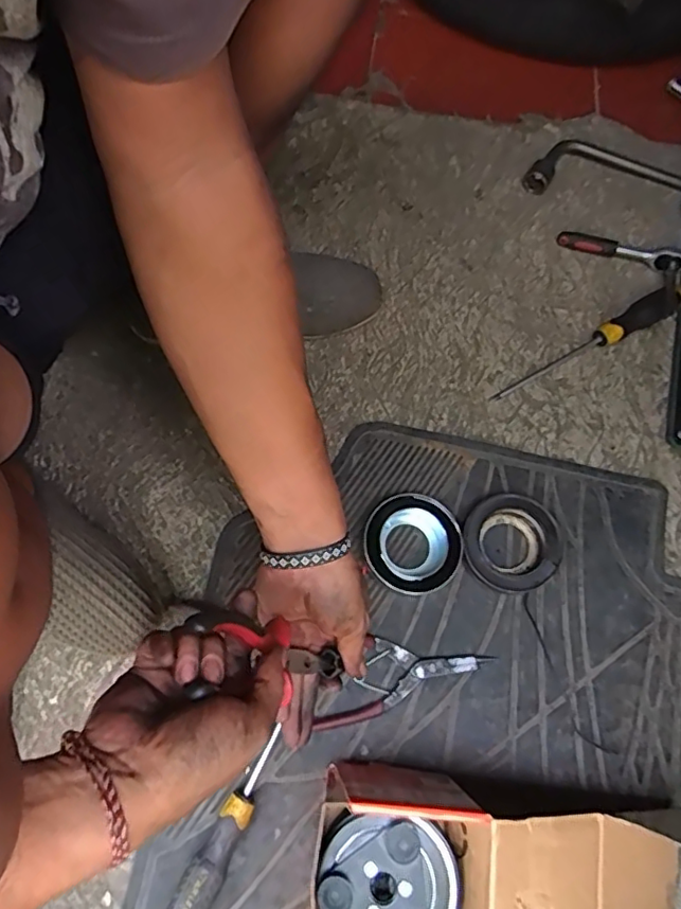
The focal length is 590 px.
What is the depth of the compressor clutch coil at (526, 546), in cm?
57.9
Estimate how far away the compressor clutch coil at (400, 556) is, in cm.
57.8
